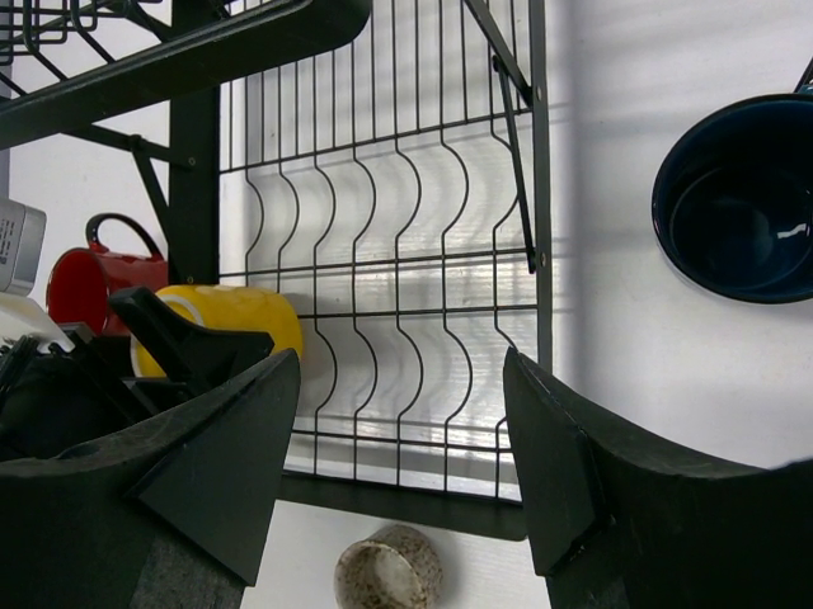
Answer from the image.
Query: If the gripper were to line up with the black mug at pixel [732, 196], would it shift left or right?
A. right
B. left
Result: A
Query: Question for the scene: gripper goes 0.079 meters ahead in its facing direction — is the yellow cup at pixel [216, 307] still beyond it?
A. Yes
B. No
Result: A
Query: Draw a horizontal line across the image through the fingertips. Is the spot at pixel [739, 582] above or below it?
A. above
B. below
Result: B
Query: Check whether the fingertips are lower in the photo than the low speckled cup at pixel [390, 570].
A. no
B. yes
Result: A
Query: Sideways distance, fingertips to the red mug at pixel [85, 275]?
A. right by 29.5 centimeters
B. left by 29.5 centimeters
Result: B
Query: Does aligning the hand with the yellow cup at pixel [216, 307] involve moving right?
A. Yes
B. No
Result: B
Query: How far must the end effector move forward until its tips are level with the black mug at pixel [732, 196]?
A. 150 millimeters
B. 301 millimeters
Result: A
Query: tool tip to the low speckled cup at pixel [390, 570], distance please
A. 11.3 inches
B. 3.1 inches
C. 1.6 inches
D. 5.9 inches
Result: A
